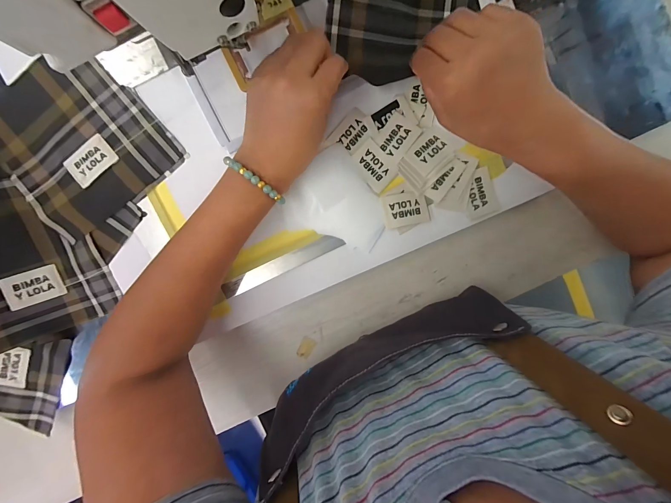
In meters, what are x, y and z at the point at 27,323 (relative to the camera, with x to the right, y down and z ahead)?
(-0.320, 0.075, 0.304)

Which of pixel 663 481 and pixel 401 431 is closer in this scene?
pixel 663 481

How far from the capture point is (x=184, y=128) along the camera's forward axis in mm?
306

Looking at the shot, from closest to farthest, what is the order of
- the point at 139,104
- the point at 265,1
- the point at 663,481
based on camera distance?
the point at 663,481 < the point at 265,1 < the point at 139,104

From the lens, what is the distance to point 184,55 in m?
0.221

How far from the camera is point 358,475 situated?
20.1cm

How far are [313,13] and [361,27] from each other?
0.173 ft

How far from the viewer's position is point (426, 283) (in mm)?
347

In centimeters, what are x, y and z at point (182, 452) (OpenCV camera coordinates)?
(-11.7, 15.3, 22.4)

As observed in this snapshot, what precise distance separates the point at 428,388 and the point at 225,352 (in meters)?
0.236

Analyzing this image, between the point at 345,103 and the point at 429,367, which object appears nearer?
the point at 429,367

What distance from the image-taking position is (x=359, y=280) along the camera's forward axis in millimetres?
342

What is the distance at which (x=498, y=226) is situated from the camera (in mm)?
332

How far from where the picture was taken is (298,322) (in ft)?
1.145

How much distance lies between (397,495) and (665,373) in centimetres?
17.9

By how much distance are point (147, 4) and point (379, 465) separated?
325 millimetres

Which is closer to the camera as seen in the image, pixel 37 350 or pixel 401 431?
pixel 401 431

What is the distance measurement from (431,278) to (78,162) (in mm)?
399

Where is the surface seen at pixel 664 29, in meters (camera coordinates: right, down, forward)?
(0.340, -0.229, 0.302)

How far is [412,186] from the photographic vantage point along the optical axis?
0.305m

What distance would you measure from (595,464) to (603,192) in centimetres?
21.7

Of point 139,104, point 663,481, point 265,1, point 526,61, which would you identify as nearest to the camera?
point 663,481

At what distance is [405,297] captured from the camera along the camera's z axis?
0.346m
